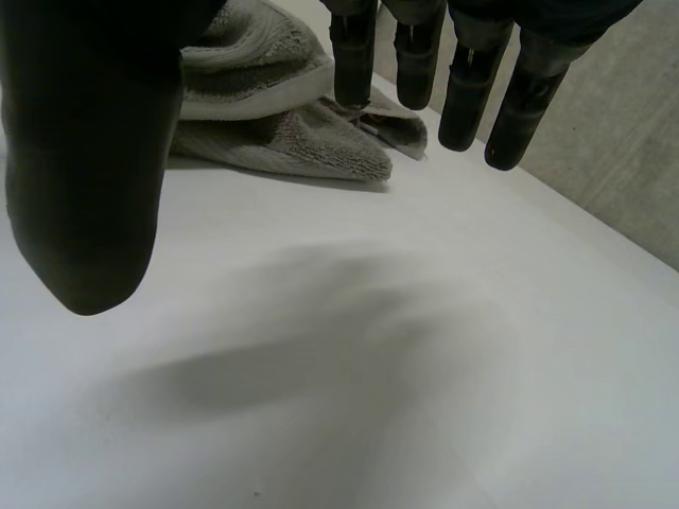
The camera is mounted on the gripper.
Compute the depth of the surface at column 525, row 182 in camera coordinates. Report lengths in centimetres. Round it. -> 62 cm
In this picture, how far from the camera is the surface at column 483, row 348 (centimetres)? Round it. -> 32 cm
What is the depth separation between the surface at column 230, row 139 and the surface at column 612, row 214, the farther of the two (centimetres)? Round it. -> 17 cm
